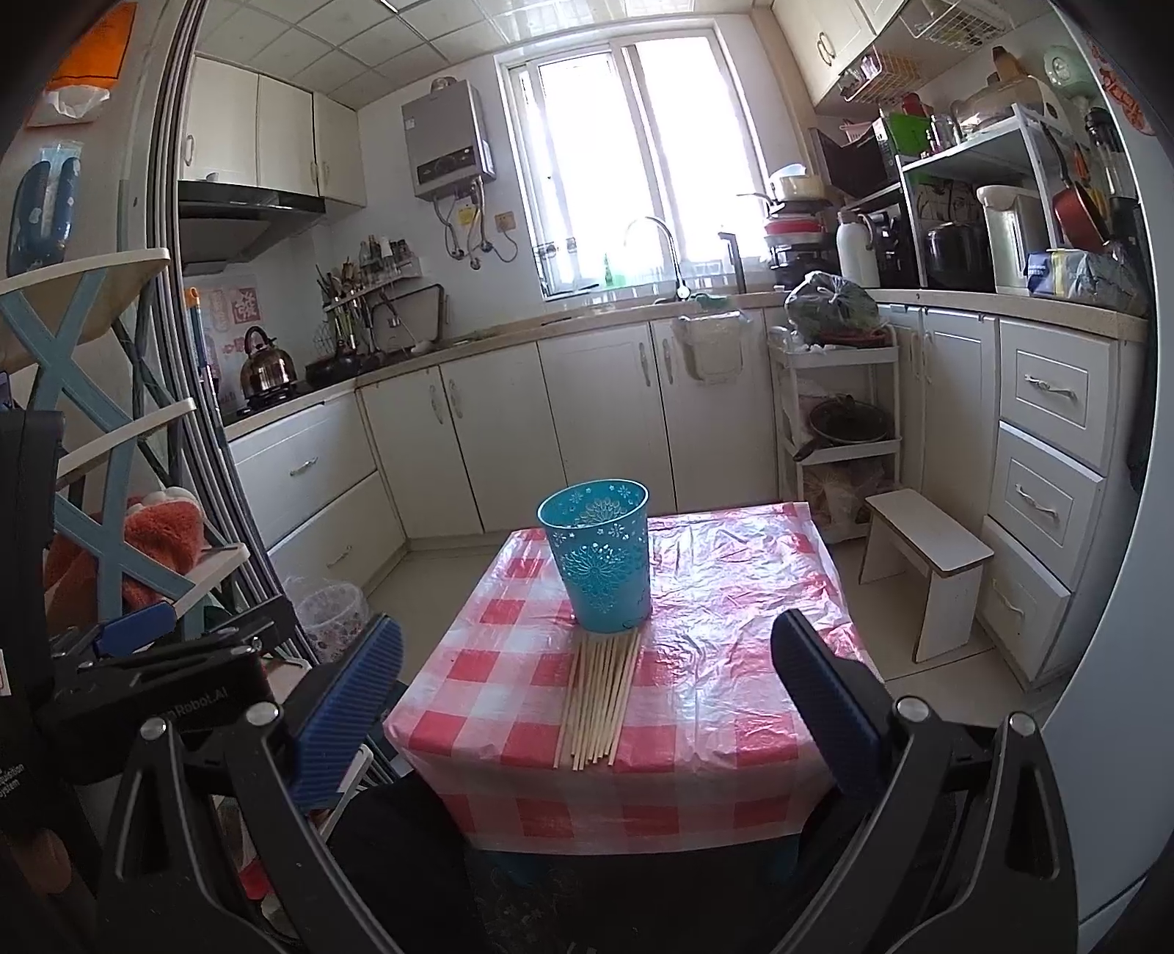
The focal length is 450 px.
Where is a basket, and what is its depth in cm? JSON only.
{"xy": [596, 577], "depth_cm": 50.7}
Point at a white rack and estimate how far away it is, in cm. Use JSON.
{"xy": [784, 362], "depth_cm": 114.3}
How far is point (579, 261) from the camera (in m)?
1.840
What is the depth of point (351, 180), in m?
1.605
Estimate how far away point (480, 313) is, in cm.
193.1
